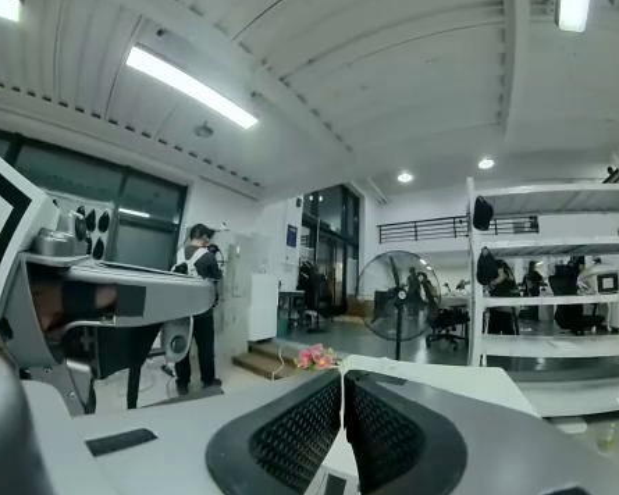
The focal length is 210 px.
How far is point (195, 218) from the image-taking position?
9.845 feet

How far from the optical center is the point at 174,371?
76.60 inches

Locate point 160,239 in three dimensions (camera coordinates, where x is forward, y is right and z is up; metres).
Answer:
(2.819, -2.158, 0.146)

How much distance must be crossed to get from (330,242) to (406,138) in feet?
13.292

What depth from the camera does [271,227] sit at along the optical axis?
4.071 m

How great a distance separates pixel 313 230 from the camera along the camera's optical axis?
5586 mm

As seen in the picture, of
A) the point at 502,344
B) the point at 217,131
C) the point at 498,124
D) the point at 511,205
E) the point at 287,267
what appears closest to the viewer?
the point at 502,344

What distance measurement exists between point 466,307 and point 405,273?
1545mm

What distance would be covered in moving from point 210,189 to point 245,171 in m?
0.612

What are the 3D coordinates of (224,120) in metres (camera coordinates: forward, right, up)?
(2.220, -0.993, 1.451)

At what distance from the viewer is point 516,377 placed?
116.9cm

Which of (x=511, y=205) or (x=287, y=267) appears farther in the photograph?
(x=287, y=267)

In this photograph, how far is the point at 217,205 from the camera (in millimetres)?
3286

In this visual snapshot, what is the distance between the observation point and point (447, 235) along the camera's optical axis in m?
6.527

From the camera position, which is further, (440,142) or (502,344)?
(440,142)

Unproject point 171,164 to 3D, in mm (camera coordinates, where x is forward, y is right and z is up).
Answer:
(2699, -1939, 1171)

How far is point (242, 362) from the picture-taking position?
8.299 ft

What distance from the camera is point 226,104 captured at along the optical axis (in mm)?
1607

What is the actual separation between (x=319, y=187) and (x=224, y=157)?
1.456m

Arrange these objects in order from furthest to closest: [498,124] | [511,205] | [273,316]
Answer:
1. [273,316]
2. [498,124]
3. [511,205]

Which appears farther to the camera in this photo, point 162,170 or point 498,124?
point 162,170

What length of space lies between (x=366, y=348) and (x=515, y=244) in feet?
7.295

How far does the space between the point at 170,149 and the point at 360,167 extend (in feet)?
8.641
